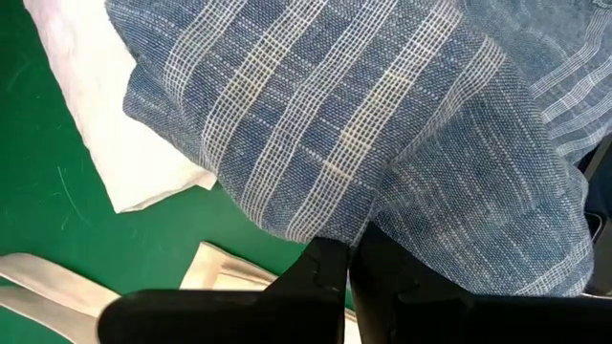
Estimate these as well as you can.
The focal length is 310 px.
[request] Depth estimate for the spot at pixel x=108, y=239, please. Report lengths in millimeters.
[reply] 267
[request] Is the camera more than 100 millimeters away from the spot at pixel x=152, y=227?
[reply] yes
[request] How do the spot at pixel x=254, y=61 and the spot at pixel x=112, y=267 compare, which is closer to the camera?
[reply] spot at pixel x=254, y=61
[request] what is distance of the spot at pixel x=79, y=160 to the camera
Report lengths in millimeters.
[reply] 267
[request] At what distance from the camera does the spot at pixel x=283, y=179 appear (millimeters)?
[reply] 87
